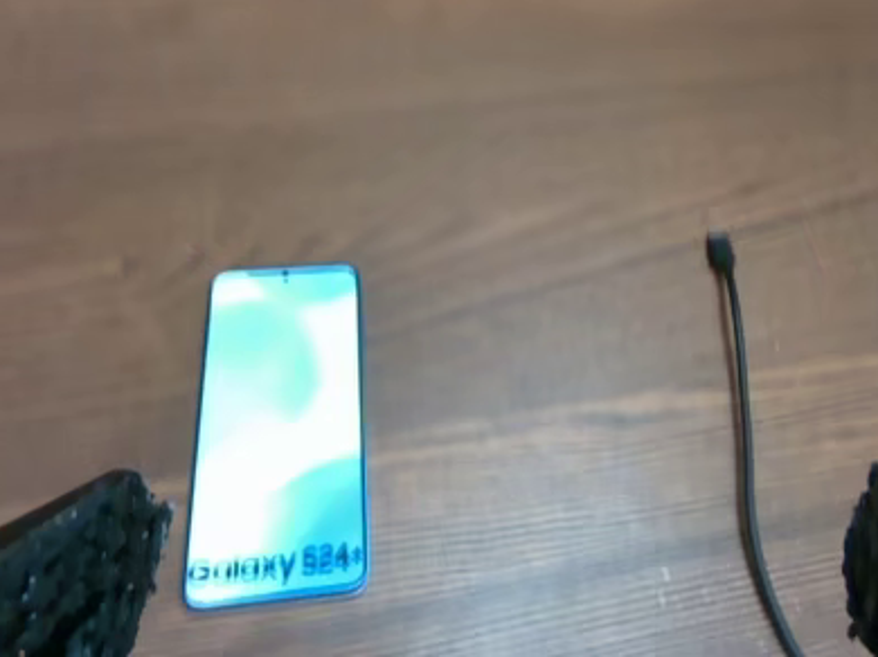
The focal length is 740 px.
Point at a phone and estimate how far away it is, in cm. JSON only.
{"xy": [278, 536], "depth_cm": 30.7}
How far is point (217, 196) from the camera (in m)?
0.409
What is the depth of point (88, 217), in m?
0.393
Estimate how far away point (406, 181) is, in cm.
43.0
